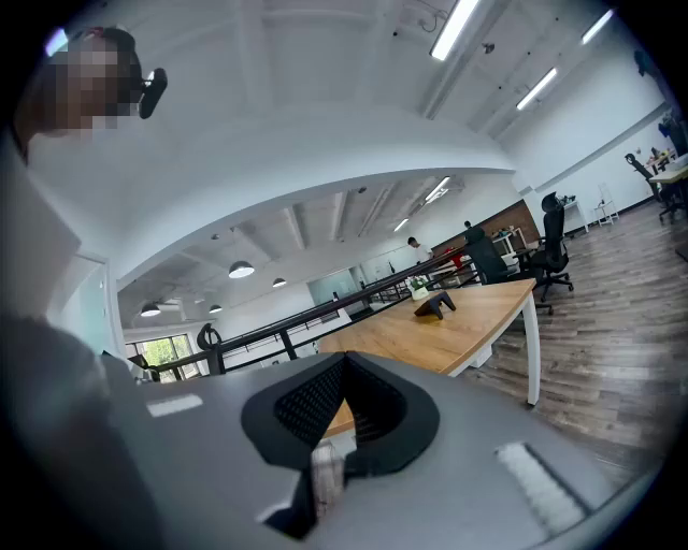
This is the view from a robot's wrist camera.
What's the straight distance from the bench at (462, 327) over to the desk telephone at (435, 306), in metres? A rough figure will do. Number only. 0.2
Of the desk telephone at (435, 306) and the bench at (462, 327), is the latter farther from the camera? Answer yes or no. no
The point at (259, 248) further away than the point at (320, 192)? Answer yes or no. yes
